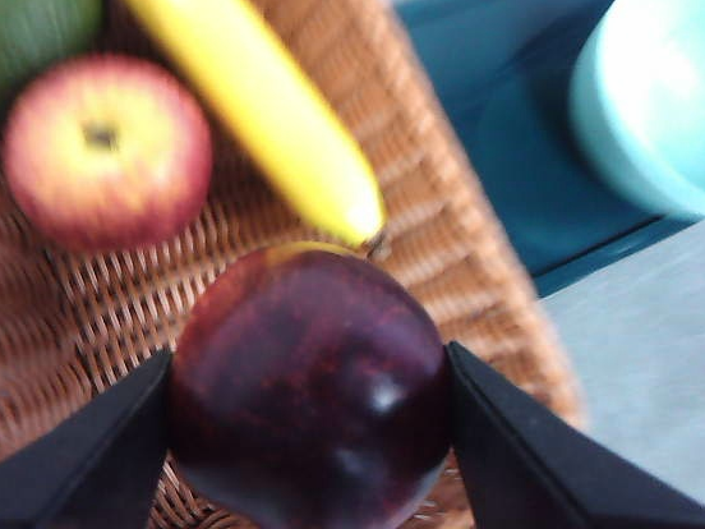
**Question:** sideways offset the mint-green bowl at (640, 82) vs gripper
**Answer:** 17.2 cm right, approximately.

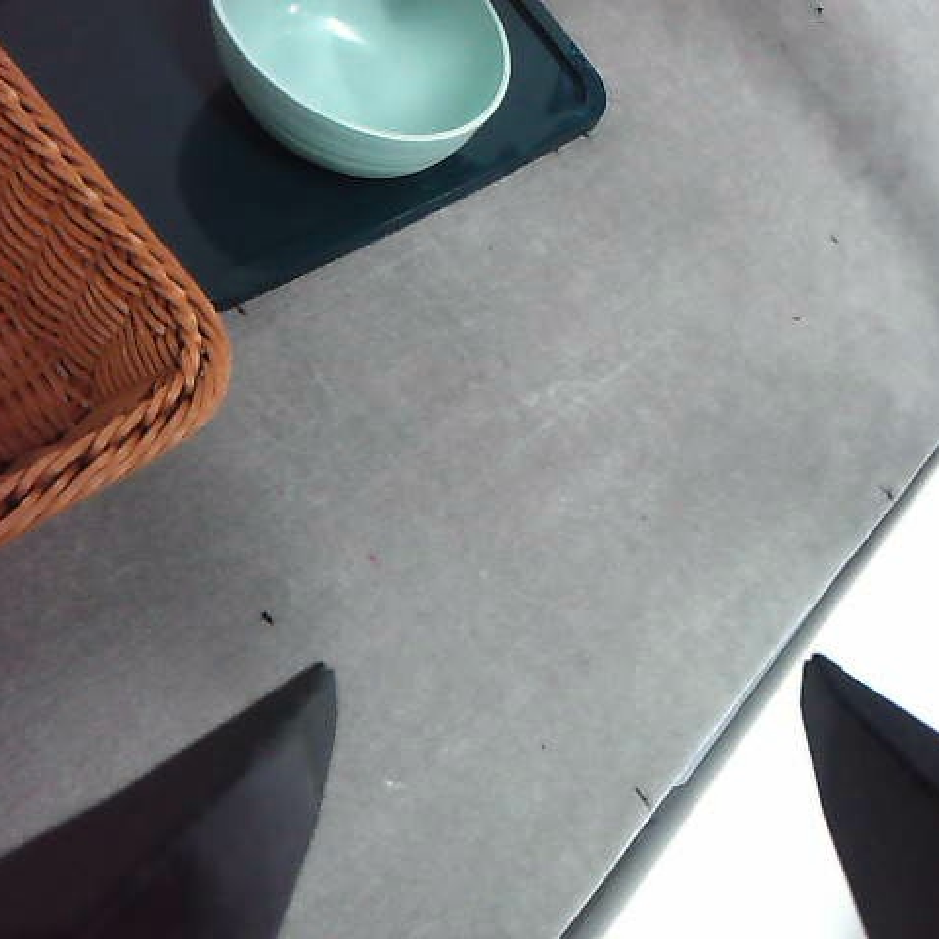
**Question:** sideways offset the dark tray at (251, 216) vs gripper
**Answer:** 13.2 cm left, approximately.

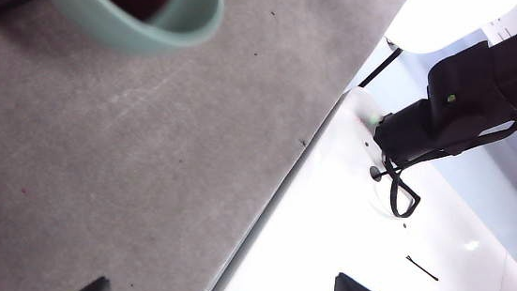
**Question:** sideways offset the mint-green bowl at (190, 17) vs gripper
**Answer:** 2.5 cm left, approximately.

